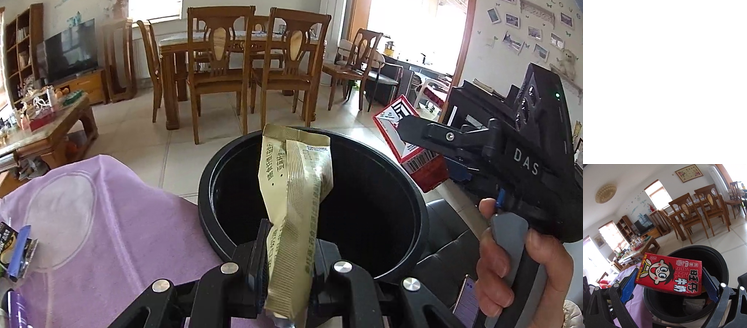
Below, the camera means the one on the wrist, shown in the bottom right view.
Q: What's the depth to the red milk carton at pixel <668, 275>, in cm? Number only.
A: 9.8
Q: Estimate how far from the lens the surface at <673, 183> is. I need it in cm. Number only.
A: 249.9
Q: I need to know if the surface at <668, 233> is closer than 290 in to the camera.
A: Yes
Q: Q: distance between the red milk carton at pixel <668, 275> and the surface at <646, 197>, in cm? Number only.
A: 389.7
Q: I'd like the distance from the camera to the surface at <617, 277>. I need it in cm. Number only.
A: 50.3
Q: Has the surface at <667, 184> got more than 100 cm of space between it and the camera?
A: Yes
